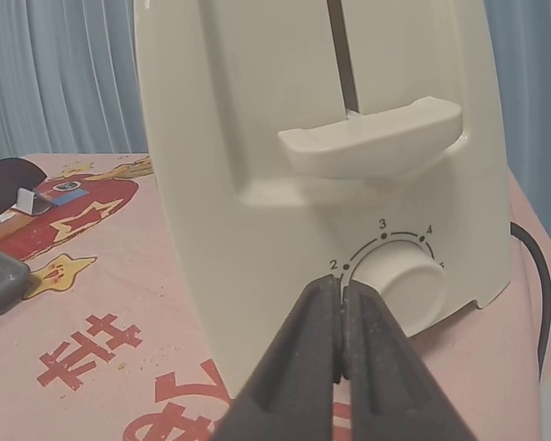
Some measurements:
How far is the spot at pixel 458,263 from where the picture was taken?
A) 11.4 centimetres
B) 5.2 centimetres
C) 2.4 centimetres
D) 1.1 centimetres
A)
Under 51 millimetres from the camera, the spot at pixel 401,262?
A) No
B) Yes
A)
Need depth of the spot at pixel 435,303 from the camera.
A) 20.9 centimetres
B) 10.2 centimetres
B)
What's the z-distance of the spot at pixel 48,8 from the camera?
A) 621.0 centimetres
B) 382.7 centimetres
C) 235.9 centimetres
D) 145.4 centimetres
D)
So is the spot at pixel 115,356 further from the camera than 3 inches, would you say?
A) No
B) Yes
B)
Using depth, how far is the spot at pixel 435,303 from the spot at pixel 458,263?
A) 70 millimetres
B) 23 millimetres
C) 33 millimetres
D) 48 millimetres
B)
